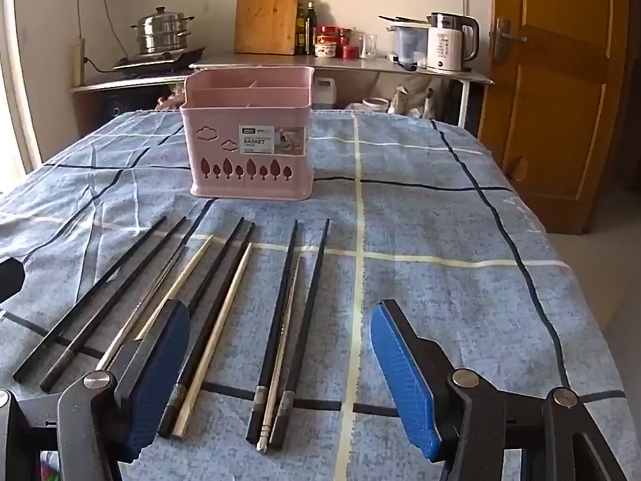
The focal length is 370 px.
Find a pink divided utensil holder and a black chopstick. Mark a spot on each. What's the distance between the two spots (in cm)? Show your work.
Pink divided utensil holder: at (245, 118), depth ≈ 37.8 cm
Black chopstick: at (258, 407), depth ≈ 19.8 cm
Offset across the image ≈ 21.9 cm
Depth offset = 37.8 - 19.8 = 18.0 cm
Distance = sqrt(offset across the image^2 + depth offset^2) = sqrt(21.9^2 + 18.0^2) = 28.3 cm
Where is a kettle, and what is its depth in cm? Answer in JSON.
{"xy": [445, 35], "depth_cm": 111.6}
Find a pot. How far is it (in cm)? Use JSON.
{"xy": [160, 33], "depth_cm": 142.7}
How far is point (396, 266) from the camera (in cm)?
30.5
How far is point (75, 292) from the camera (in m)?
0.283
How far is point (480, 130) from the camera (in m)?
1.356
